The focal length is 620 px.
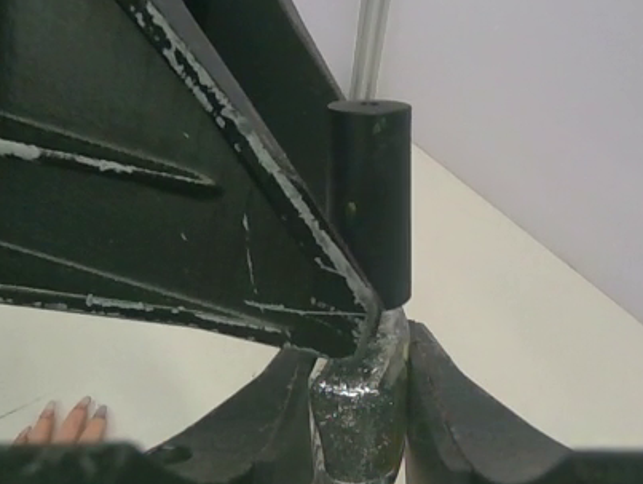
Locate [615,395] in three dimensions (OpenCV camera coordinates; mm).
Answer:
(320, 167, 648)

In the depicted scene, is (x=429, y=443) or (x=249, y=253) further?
(x=249, y=253)

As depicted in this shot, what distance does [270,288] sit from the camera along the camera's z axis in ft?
0.340

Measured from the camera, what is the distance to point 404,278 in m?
0.115

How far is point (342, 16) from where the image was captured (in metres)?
0.909

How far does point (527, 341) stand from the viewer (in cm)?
69.6

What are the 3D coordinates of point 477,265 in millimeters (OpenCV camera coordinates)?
(199, 31, 780)

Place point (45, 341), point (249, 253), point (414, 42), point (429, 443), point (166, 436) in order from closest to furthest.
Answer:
point (429, 443)
point (249, 253)
point (166, 436)
point (45, 341)
point (414, 42)

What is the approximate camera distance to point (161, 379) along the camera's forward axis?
0.622 metres

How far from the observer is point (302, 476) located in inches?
3.25

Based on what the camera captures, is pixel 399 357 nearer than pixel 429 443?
No

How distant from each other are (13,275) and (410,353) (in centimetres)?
6.9

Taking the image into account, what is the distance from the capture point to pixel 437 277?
0.759 m

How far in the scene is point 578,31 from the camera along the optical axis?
2.228ft

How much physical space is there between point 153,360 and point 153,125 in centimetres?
57.4

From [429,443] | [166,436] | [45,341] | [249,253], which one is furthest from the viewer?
[45,341]

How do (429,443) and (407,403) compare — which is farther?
(407,403)

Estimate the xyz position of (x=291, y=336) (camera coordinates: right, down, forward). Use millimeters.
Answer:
(-5, 16, 106)

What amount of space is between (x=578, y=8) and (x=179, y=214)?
27.30 inches

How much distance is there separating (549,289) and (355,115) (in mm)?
719

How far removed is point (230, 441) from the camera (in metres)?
0.080

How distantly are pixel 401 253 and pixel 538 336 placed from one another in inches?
25.36

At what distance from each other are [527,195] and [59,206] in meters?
0.784
